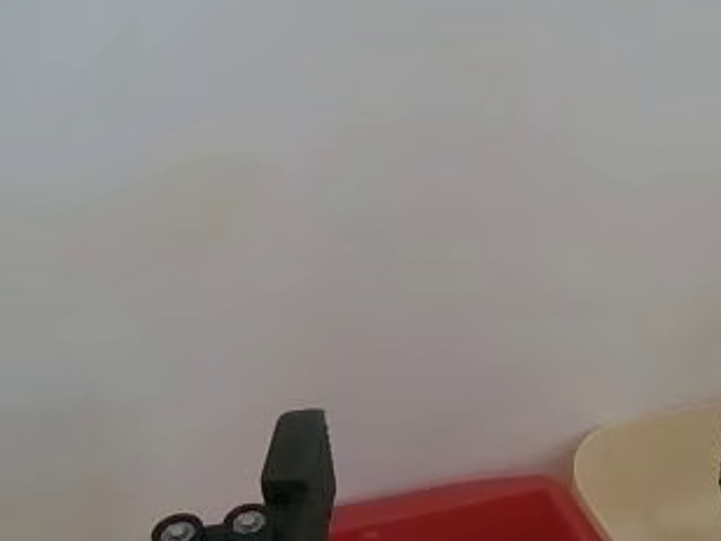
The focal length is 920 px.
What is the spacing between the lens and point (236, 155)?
32.7cm

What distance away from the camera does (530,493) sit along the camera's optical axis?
1.502 feet

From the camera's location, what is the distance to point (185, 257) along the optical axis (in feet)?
1.106

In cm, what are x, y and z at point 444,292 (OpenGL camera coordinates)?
(3.6, -1.0, -39.0)

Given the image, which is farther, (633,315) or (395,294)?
(633,315)

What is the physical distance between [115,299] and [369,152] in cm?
10.4

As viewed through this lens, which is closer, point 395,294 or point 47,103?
point 47,103

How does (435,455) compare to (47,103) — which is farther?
(435,455)

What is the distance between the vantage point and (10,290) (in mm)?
326

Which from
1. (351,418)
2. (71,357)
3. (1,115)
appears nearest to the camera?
(1,115)

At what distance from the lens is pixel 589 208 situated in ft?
1.329

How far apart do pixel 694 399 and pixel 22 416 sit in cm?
34.8

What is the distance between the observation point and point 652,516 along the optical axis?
1.653 feet

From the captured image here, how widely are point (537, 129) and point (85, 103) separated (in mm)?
172

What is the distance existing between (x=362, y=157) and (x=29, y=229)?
0.115m

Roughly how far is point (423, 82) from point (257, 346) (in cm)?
11.8

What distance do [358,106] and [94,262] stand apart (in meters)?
0.106

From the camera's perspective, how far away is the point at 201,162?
324 mm

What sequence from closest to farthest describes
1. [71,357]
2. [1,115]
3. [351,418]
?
[1,115]
[71,357]
[351,418]

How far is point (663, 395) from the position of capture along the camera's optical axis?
487 millimetres

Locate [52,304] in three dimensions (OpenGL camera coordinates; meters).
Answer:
(-0.104, -0.013, -0.333)

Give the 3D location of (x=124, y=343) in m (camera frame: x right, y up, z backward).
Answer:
(-0.084, -0.027, -0.347)

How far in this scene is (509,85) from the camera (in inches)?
14.20
